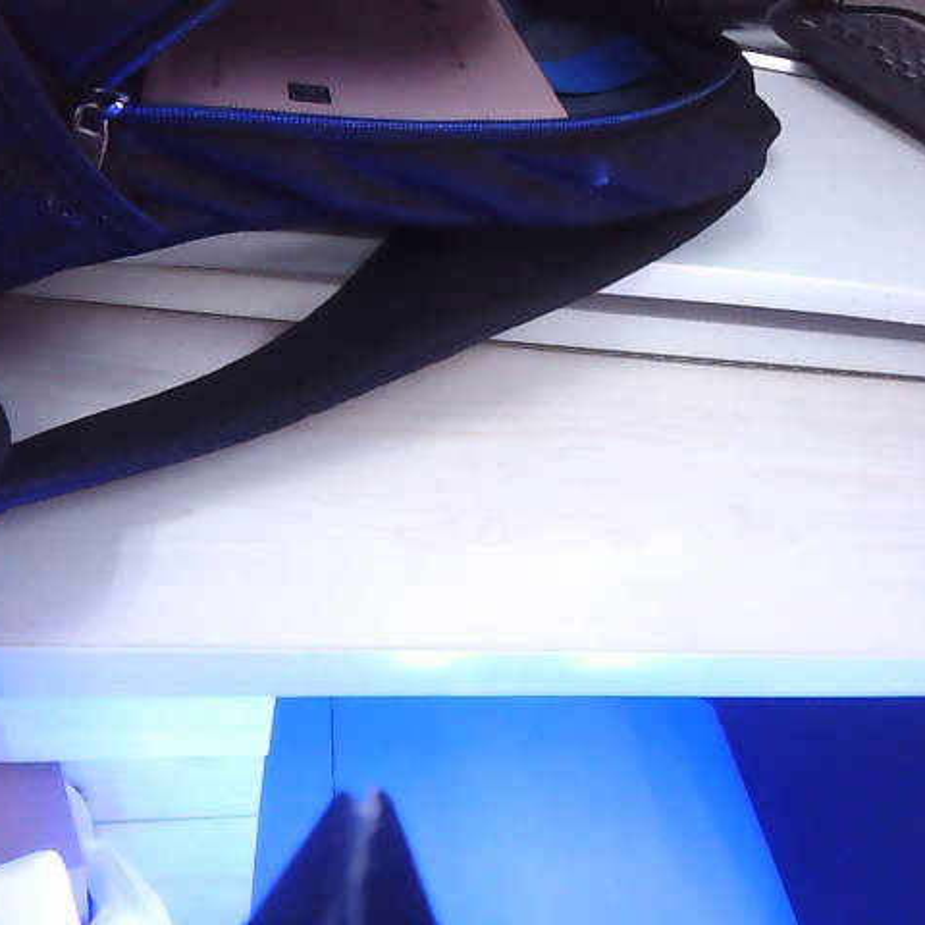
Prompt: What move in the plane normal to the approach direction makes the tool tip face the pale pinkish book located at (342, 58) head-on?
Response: Move 0.037 meters to the left and 0.052 meters up.

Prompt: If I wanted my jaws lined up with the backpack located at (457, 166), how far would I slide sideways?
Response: Probably 0.009 meters to the right.

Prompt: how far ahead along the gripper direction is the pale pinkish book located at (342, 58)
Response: The pale pinkish book located at (342, 58): 0.317 meters.

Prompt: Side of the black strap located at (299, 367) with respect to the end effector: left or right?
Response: Left, I think.

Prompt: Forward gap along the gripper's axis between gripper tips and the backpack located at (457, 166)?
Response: 0.229 meters more.

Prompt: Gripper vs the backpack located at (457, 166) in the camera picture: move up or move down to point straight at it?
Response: Head up to aim at the backpack located at (457, 166).

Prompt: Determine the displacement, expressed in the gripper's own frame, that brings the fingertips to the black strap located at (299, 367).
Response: Measured from the fingertips in the end effector's frame, the black strap located at (299, 367) lies 0.046 meters to the left, 0.039 meters down and 0.220 meters forward.

